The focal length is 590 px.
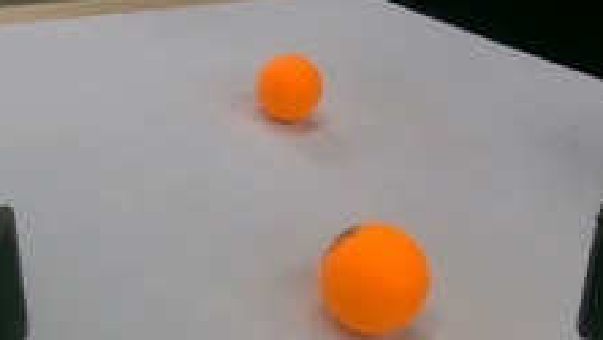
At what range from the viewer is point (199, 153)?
313 millimetres

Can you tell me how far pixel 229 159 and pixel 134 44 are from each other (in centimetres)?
16.1

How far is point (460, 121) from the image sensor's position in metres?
0.42

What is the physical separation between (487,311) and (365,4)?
454mm

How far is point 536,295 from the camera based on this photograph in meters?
0.27

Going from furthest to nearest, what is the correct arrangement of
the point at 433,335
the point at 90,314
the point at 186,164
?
the point at 186,164, the point at 433,335, the point at 90,314

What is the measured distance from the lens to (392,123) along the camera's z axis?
39.9cm

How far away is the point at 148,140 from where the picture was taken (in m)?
0.31

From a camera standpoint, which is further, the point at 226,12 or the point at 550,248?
the point at 226,12

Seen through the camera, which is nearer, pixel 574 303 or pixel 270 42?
pixel 574 303

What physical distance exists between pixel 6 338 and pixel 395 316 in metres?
0.15

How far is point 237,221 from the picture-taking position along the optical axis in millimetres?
269

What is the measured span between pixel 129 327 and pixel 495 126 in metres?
0.31

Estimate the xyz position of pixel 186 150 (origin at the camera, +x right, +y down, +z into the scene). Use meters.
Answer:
(-0.062, -0.010, 0.313)

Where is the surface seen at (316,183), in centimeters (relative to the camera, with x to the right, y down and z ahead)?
(0.7, 0.7, 31.2)

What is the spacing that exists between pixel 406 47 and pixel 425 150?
0.20m

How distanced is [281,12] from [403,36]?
0.12 metres

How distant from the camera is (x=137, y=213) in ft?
0.85

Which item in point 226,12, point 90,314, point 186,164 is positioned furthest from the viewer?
point 226,12

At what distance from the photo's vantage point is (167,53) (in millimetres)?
423

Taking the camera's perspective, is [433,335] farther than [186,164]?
No

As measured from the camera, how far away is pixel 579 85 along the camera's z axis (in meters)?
0.55

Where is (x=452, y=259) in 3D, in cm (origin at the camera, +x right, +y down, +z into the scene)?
(6.9, 4.2, 28.0)
